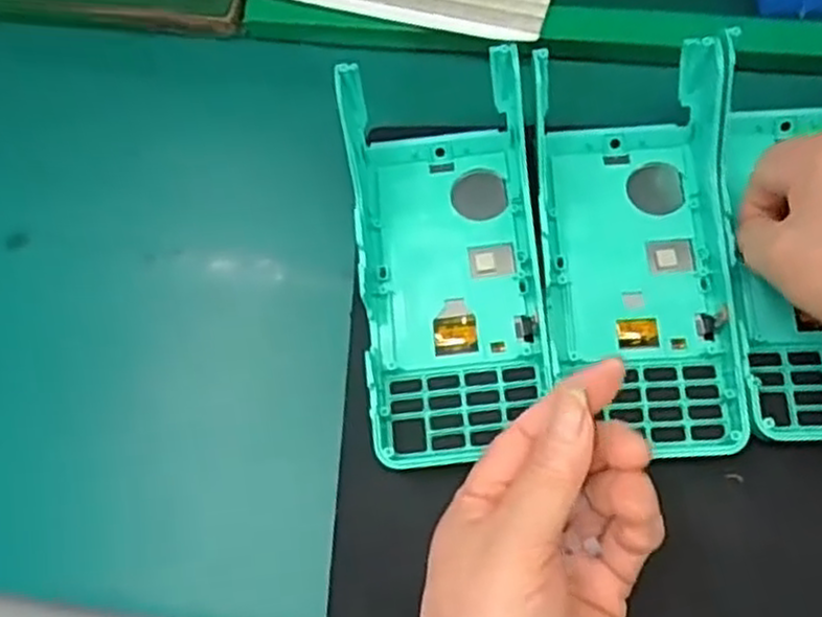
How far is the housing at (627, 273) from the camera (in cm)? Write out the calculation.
Endpoints: (687, 39), (716, 454)
Actual span ~ 17.1 cm
Span in pixels = sqrt((716 - 687)**2 + (454 - 39)**2) = 416 px
Focal length ~ 790 px
Depth = focal length * actual span / span in pixels = 790 * 17.1 / 416 = 32.5 cm
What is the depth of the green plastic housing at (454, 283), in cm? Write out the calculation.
Endpoints: (358, 66), (401, 471)
Actual span ~ 17.1 cm
Span in pixels = sqrt((401 - 358)**2 + (471 - 66)**2) = 407 px
Depth = focal length * actual span / span in pixels = 790 * 17.1 / 407 = 33.2 cm
